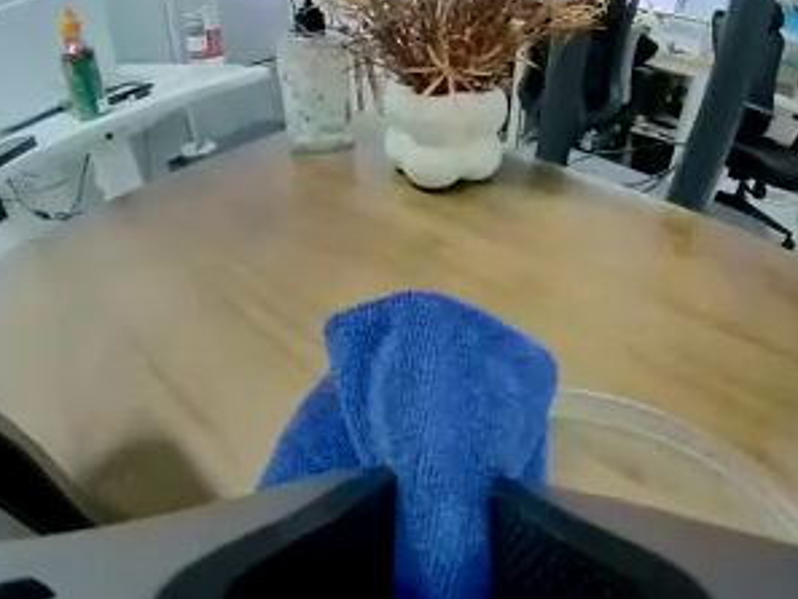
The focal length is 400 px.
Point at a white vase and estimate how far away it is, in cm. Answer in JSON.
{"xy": [447, 132], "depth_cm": 31.4}
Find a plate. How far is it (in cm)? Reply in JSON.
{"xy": [705, 471], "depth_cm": 14.6}
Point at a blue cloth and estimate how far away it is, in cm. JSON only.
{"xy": [436, 372], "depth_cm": 10.9}
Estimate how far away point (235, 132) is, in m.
1.268
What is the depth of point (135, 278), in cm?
24.0
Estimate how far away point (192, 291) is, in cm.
23.3
